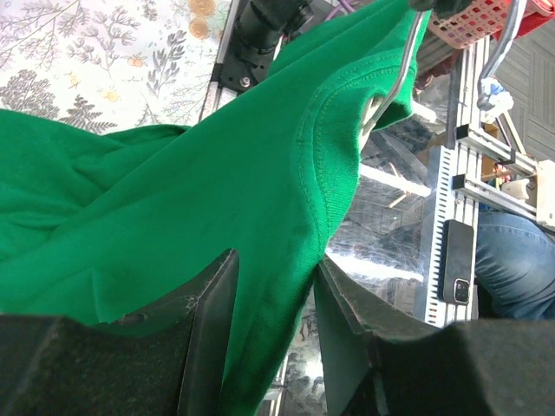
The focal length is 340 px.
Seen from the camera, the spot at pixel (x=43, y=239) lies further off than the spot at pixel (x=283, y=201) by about 0.211 m.
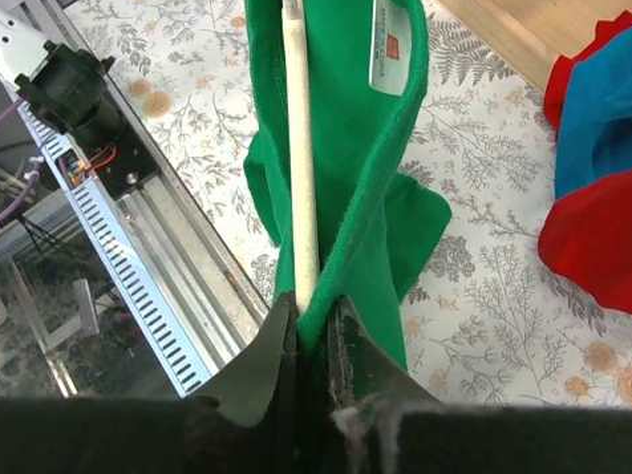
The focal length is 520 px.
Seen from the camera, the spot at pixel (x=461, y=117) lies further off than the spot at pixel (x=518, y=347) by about 0.095 m.
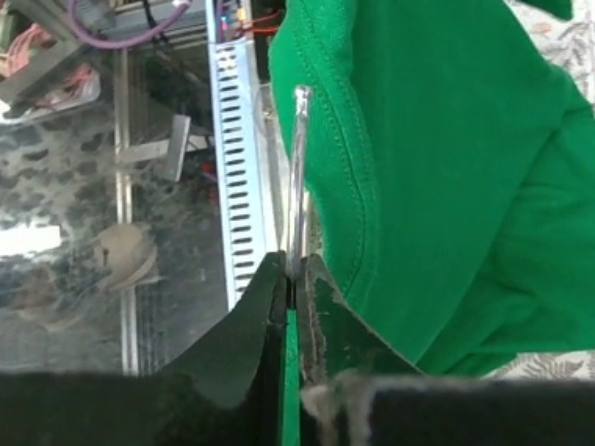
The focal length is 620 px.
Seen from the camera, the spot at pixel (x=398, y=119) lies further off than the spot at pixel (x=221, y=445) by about 0.225 m.
